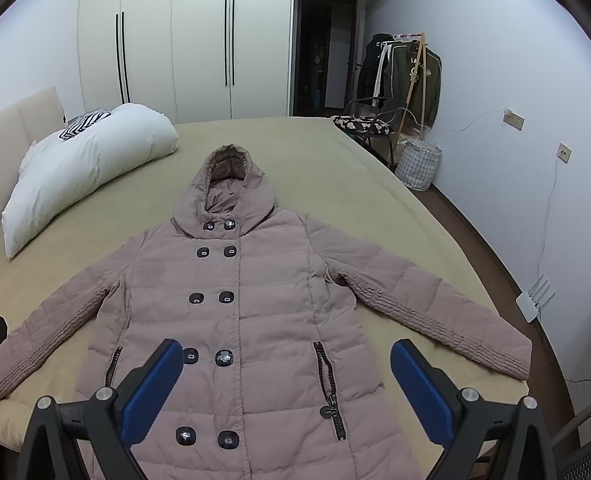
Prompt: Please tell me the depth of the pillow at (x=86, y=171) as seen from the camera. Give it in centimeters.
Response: 65.4 centimeters

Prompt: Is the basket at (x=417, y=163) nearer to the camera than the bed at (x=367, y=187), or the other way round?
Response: the bed

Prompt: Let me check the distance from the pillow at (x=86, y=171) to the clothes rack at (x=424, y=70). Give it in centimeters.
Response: 236.1 centimeters

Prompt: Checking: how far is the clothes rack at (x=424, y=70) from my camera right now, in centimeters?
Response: 157.7 centimeters

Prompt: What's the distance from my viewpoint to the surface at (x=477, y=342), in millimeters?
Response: 327 millimeters

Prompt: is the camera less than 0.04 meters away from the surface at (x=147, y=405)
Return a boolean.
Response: false

